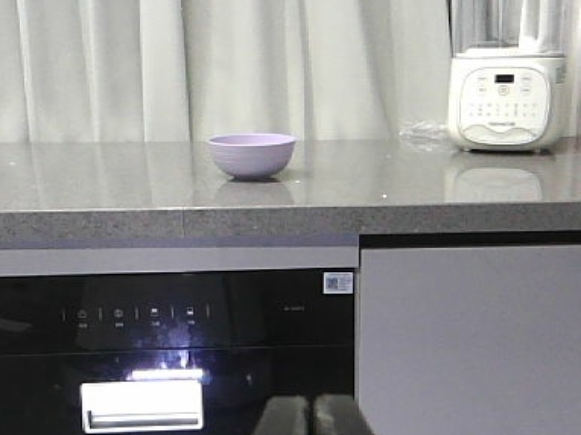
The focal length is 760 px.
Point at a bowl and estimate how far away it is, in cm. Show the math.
Location: (247, 157)
Endpoints: (212, 155), (291, 155)
Span in the image = 291 − 212 = 79 px
True span ≈ 11.6 cm
Depth = focal length × true span / span in the image = 760 × 11.6 / 79 = 111.6 cm
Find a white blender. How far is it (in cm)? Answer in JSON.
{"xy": [507, 90], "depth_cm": 129.3}
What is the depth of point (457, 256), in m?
0.996
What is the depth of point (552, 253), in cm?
99.9
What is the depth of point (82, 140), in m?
1.565
